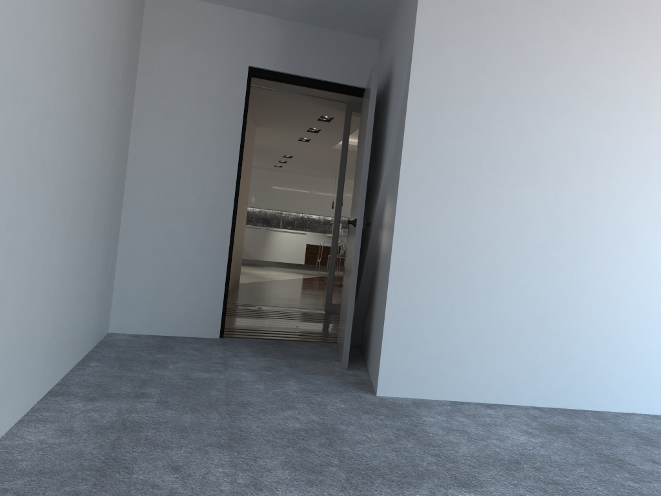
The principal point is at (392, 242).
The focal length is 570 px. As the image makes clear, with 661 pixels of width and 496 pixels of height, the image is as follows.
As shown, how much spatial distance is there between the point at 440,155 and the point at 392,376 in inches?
49.7

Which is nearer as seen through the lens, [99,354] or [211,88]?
[99,354]

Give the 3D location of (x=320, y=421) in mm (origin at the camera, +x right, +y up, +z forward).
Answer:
(-332, -819, 2598)

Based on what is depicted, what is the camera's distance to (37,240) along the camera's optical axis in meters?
2.21

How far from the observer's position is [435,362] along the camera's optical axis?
3194mm

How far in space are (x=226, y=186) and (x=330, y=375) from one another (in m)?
1.72

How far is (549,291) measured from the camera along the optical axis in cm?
329

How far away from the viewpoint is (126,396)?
2656mm

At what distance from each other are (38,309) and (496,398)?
2321mm

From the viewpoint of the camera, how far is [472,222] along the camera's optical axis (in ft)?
10.6

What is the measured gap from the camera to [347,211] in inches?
270

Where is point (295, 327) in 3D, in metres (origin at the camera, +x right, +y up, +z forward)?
(-0.89, -0.78, 5.22)

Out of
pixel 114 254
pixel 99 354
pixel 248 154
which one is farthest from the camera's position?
pixel 248 154

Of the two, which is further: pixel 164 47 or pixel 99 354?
pixel 164 47

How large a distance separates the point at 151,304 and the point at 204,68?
1797 millimetres

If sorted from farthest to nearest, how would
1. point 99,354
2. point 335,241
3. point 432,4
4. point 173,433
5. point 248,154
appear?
point 248,154 > point 335,241 > point 99,354 > point 432,4 > point 173,433

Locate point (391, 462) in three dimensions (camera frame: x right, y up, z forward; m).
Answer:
(-0.01, -0.85, 2.20)

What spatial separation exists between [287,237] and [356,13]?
35.7ft

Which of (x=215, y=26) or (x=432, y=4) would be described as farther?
(x=215, y=26)

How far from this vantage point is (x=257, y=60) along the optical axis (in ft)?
14.3

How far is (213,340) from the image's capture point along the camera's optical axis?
4.23m

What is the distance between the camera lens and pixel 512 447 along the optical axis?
251 centimetres

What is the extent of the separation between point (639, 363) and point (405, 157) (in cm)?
185
